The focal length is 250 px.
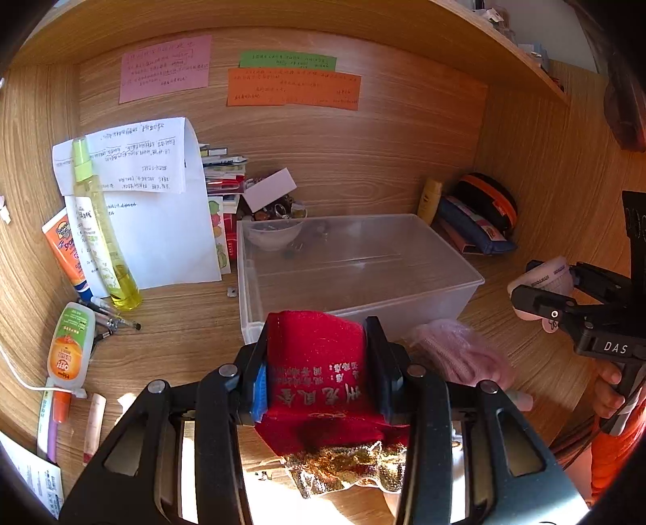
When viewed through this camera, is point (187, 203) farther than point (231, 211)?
No

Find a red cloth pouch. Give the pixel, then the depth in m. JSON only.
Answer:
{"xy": [319, 363], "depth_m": 0.085}

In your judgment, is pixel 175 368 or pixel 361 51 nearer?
pixel 175 368

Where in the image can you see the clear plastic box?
[464,282]

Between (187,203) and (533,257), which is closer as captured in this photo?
(187,203)

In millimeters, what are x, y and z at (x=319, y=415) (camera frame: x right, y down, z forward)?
(-1, 53, 74)

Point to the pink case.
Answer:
[545,274]

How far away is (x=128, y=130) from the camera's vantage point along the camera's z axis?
148mm

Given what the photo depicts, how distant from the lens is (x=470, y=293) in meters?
0.248

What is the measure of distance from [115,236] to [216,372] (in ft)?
0.864

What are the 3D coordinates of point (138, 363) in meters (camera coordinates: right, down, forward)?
(-0.196, 0.108, 0.193)

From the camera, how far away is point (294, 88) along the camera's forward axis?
1.010ft

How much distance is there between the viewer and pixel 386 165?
436 mm

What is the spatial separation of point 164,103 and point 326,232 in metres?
0.315

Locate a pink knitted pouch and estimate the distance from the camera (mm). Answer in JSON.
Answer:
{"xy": [460, 351], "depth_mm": 196}

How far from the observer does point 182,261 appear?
28.0 cm

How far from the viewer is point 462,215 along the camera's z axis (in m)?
0.417

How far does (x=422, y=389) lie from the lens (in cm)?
6.5

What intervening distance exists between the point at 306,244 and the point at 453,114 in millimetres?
413

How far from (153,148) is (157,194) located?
73 mm

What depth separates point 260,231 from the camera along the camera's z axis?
0.993 feet
